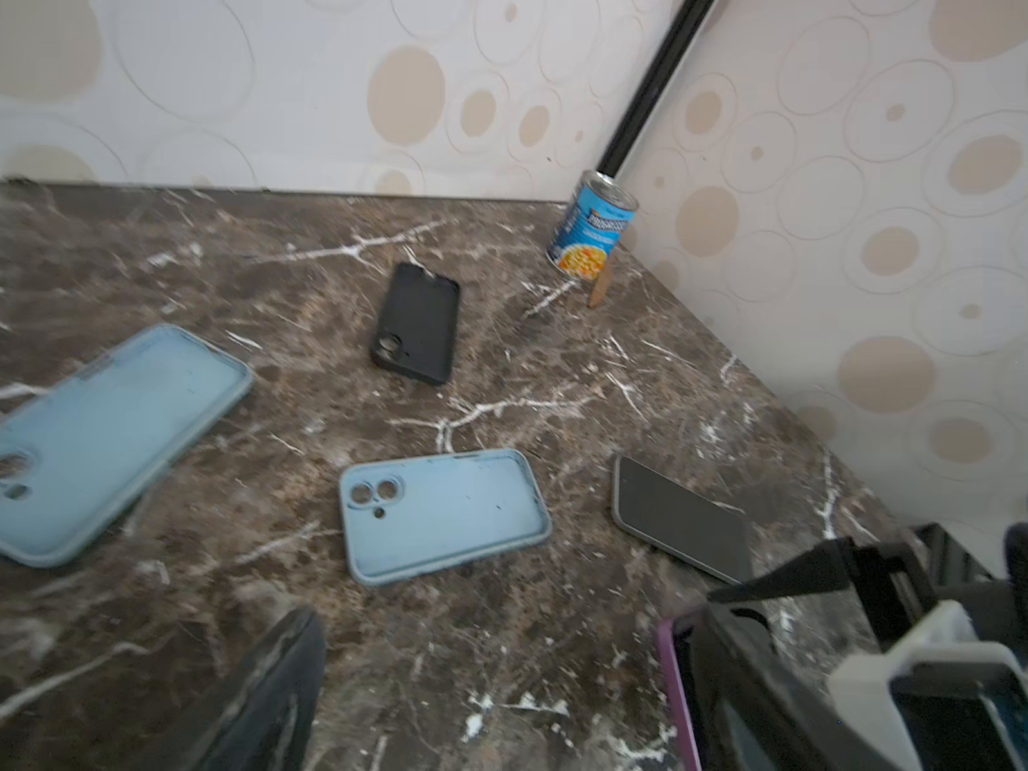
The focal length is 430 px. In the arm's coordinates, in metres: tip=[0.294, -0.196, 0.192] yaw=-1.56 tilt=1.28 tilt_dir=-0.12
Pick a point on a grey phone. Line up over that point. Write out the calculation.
Grey phone: at (680, 518)
Where the gripper would land: (352, 758)
Gap right in the picture ≈ 0.252 m
Gap up in the picture ≈ 0.166 m
Picture right, in the arm's axes = (cos(yaw), sin(yaw)) = (cos(-1.56), sin(-1.56)) = (0.011, -1.000)
Picture up, in the arm's axes = (-sin(yaw), cos(yaw)) = (1.000, 0.011)
Move = gap right × picture right + gap up × picture up = 0.252 × (0.011, -1.000) + 0.166 × (1.000, 0.011) = (0.169, -0.250) m
New position = tip + move = (0.294, -0.196) + (0.169, -0.250) = (0.463, -0.446) m
Distance to move = √(0.169² + (-0.250)²) = 0.302 m
Lined up to begin with (within 0.02 m)? 0.302 ≥ 0.02, so no
